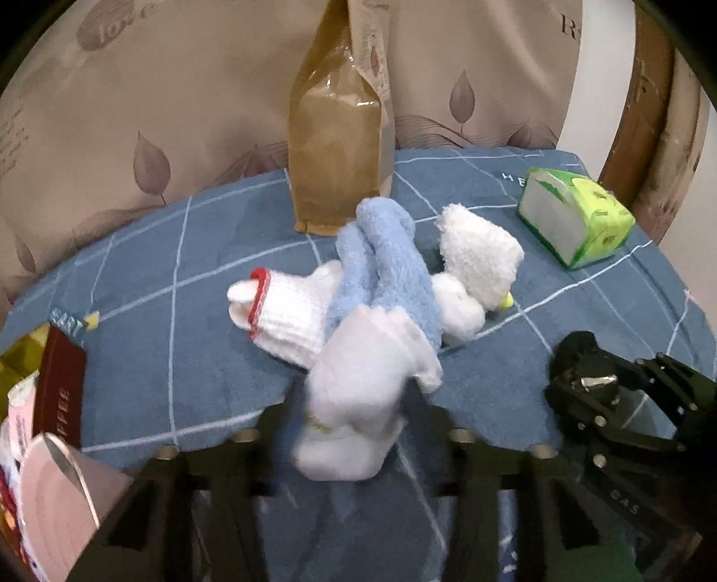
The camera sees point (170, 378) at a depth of 152 mm.
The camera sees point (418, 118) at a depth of 322 mm.
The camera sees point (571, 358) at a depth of 139 mm.
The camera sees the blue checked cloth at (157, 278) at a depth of 207 mm.
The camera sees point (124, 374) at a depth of 151 mm.
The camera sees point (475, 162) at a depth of 332 mm.
